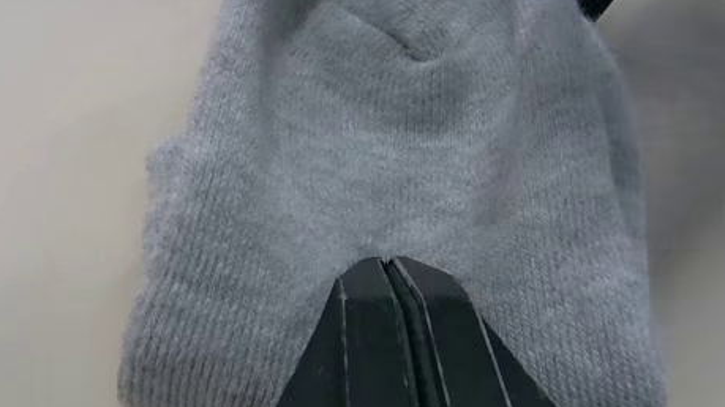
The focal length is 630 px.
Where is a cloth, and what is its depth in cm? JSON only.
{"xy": [409, 97], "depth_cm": 13.0}
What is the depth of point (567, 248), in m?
0.096
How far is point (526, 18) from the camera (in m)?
0.127
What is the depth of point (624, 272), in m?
0.091
